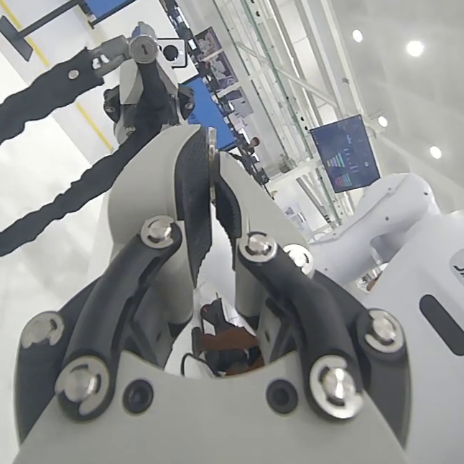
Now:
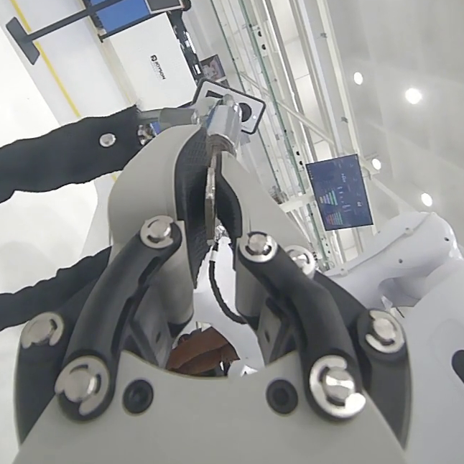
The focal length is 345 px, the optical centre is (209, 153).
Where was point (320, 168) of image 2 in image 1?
[325, 132]
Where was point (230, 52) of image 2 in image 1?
[224, 22]
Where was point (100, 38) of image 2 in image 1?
[90, 24]
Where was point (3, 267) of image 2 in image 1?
[25, 259]
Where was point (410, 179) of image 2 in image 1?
[418, 133]
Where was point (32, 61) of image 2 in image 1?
[26, 58]
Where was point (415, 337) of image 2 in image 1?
[389, 286]
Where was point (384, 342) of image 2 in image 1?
on the gripper
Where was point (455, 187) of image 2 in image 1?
[462, 136]
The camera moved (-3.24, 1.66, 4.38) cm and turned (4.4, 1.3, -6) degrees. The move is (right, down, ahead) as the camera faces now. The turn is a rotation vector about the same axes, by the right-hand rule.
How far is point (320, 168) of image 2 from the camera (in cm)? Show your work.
Same point in image 1: (325, 132)
Lens distortion: small
Without the rotation = (325, 132) rotated by (-4.4, -1.3, 6) degrees = (316, 170)
Parallax in x = 316 - 320 = -4 px, too small to triangulate
Depth by eye ≈ 414.1 cm
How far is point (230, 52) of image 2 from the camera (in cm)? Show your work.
Same point in image 1: (224, 22)
Lens distortion: small
Without the rotation = (224, 22) rotated by (-4.4, -1.3, 6) degrees = (228, 53)
Parallax in x = 228 - 230 = -2 px, too small to triangulate
Depth by eye ≈ 576.8 cm
